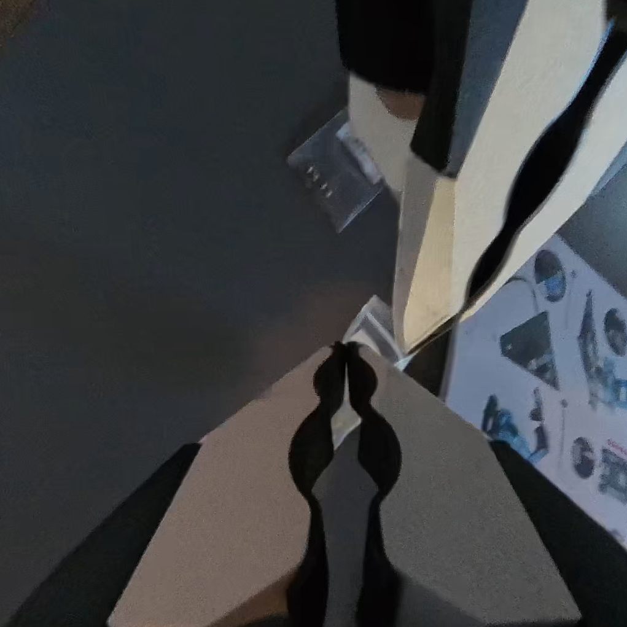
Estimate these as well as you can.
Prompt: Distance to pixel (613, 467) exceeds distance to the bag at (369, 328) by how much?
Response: 12.6 cm

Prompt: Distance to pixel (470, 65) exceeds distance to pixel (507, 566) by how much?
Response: 3.0 cm

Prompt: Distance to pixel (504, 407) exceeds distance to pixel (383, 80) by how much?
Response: 13.4 cm

